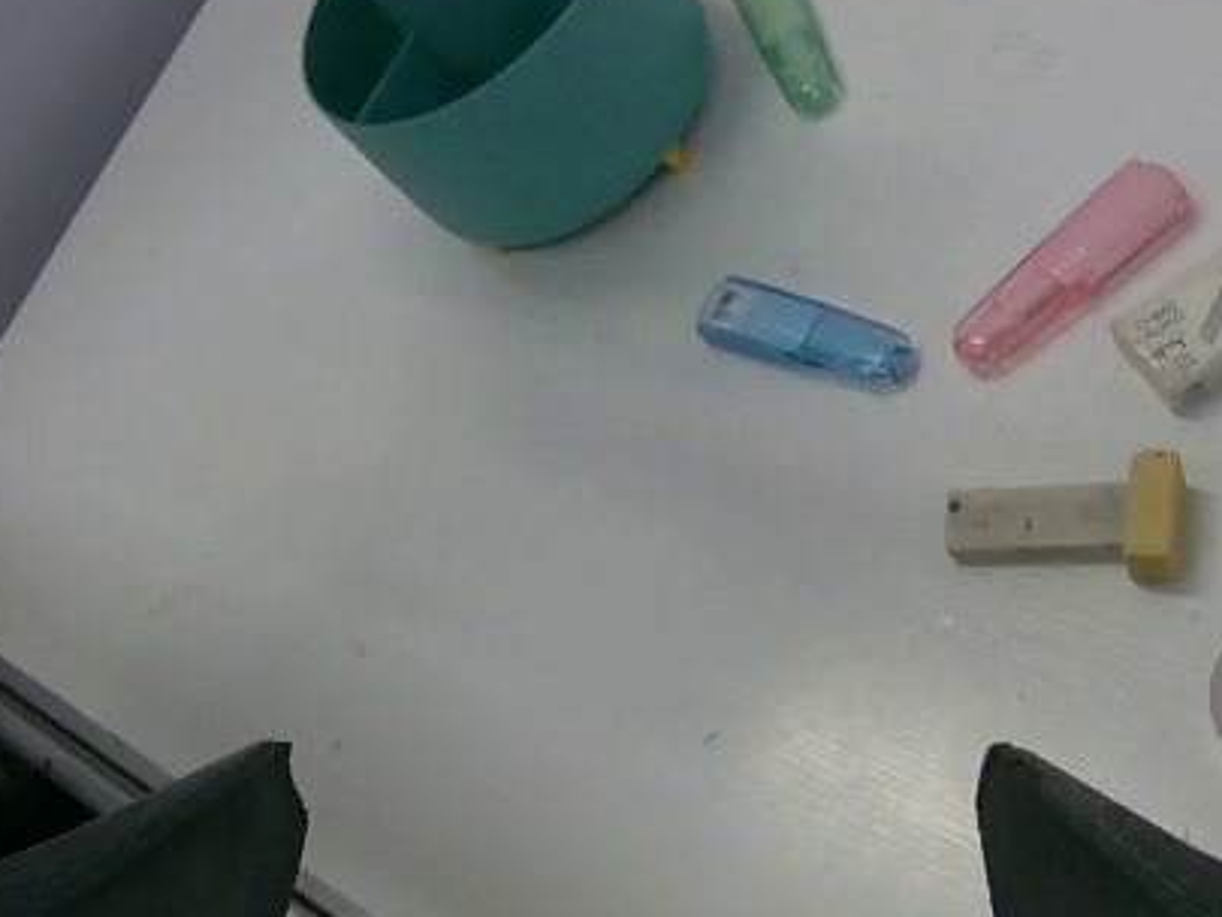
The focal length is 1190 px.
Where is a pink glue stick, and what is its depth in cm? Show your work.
Pixel: (1132, 212)
Edge pixels: (961, 361), (1174, 179)
Span in pixels = √((1174 - 961)² + (361 - 179)²) = 280 px
Actual span ≈ 8.5 cm
Depth = focal length · actual span / span in pixels = 1190 · 8.5 / 280 = 36.1 cm
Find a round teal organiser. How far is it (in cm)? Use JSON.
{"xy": [517, 73], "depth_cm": 40.0}
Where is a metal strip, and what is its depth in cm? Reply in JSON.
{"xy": [40, 725], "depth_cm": 54.1}
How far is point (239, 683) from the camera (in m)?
0.495
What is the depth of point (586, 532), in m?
0.439
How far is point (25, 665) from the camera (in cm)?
56.9
